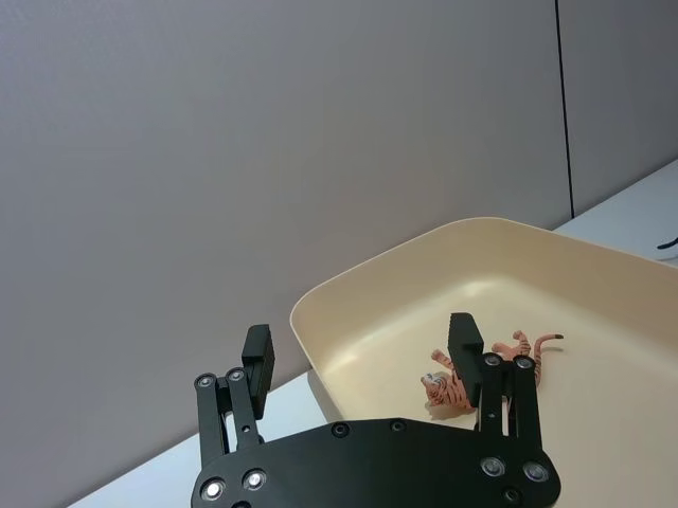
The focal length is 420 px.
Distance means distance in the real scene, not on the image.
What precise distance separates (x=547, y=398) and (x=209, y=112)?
0.339 m

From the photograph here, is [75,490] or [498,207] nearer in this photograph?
[75,490]

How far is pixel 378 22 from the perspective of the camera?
36.6cm

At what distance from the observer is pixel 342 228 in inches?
15.93

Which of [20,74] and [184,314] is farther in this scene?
[184,314]

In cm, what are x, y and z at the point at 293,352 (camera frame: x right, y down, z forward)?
(-4.7, 10.5, 41.5)

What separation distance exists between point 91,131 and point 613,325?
43.1 cm

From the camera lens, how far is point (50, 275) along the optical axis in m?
0.304

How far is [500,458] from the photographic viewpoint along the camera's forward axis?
10.9 centimetres

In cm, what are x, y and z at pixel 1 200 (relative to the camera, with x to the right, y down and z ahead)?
(-22.9, -3.2, 27.9)

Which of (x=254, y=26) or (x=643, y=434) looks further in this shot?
(x=254, y=26)

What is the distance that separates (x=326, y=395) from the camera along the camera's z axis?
38.9 cm

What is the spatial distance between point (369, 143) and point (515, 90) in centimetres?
19.1

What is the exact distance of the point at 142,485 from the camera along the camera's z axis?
0.348 m

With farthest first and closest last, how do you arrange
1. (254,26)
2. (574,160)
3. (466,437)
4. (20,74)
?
(574,160), (254,26), (20,74), (466,437)

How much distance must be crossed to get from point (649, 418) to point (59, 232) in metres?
0.432

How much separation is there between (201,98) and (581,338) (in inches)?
14.49

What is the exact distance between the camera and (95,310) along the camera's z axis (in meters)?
0.324

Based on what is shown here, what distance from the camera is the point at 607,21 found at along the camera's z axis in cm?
48.7

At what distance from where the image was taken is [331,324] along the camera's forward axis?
0.412 m

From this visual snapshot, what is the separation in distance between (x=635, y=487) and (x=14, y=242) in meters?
0.431

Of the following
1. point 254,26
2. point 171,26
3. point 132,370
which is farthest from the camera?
point 132,370

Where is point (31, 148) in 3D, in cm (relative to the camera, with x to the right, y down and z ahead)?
(-21.0, -6.7, 28.0)
